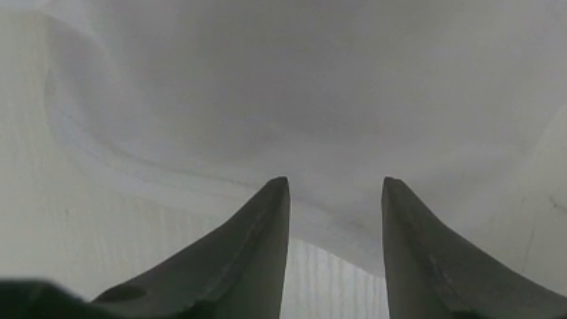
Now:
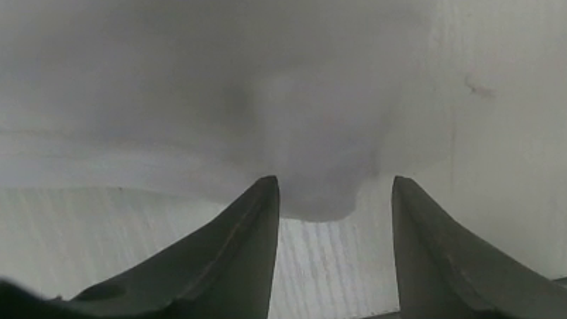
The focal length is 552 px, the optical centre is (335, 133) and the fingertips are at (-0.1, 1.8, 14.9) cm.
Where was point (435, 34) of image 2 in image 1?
[532, 160]
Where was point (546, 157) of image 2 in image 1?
out of view
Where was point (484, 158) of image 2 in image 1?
[553, 260]
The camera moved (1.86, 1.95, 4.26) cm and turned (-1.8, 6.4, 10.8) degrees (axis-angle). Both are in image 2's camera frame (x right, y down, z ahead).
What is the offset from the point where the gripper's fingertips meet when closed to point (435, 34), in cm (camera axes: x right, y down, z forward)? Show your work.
Same point in image 1: (532, 160)
Lens distortion: small
Corrected for the turn = (532, 160) rotated by (1.8, -6.4, -10.8) degrees = (465, 112)
Shift in y = 112 − 34 = 78 px
Pixels from centre = 112 − 133 = -21 px
Depth = (focal length × move down − pixels from centre × move ahead) / shift = (552 × 1.95 − (-21) × 4.26) / 78 = (1076.4 − (-89.46)) / 78 = 1165.86 / 78 = 14.9 cm
Right of the camera = (x − centre x) × depth / focal length = (435 − 335) × 14.9 / 552 = 2.7 cm
Down from the camera = (y − centre y) × depth / focal length = (34 − 133) × 14.9 / 552 = -2.7 cm
Offset = (right, down, depth) − fingertips = (2.7, -2.7, 14.9) − (-0.1, 1.8, 14.9) = (2.8, -4.5, 0.0) cm
If I closed now, would that point be between the fingertips? no
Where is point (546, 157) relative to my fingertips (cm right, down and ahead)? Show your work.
Same point in image 1: out of view, so can't triangulate
Depth by eye ≈ 17.7 cm
Right of the camera = (x − centre x) × depth / focal length = (546 − 335) × 17.7 / 552 = 6.8 cm
Down from the camera = (y − centre y) × depth / focal length = (157 − 133) × 17.7 / 552 = 0.8 cm
Offset = (right, down, depth) − fingertips = (6.8, 0.8, 17.7) − (-0.1, 1.8, 14.9) = (6.9, -1.0, 2.8) cm
If I closed now, would that point be between the fingertips? no
